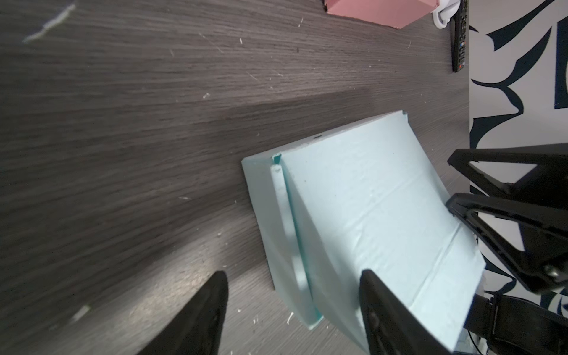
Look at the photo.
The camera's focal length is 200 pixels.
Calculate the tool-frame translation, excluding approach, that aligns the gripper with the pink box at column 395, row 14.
Right: 11.4cm / up: 13.3cm
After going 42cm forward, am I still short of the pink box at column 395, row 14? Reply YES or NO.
NO
